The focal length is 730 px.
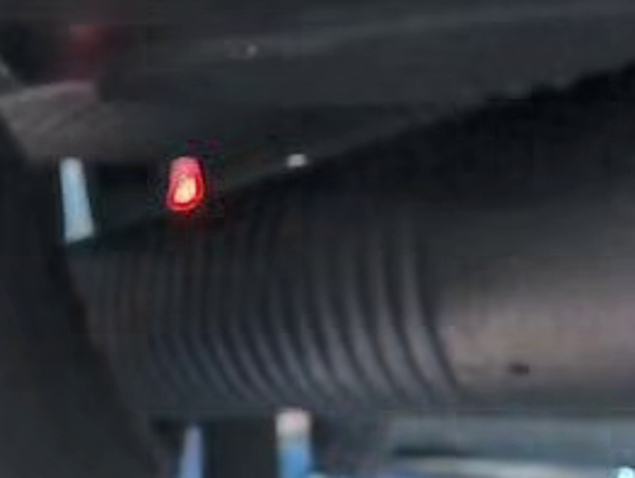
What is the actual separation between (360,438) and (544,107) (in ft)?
0.262

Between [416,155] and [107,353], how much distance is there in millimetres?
40

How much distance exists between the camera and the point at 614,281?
6.6cm

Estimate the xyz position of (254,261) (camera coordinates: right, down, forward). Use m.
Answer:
(-0.007, 0.002, 0.081)

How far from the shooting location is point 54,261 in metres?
0.073

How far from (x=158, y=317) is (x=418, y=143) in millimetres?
33

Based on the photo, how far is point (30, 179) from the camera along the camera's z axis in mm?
73

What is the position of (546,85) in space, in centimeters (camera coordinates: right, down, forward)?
(1.9, -1.2, 7.4)

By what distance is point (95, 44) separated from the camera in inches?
2.47

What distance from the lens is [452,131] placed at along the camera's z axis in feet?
0.251

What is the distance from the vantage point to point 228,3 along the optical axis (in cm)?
5.3

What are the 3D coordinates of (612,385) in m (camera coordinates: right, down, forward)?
(0.026, 0.013, 0.071)

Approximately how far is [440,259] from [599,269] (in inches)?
0.49

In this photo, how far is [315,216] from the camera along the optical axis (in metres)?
0.079

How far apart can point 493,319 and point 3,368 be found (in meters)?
0.044

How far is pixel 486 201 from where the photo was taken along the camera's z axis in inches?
2.80

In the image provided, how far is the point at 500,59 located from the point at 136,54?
0.028 metres

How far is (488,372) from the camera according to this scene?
0.074 meters
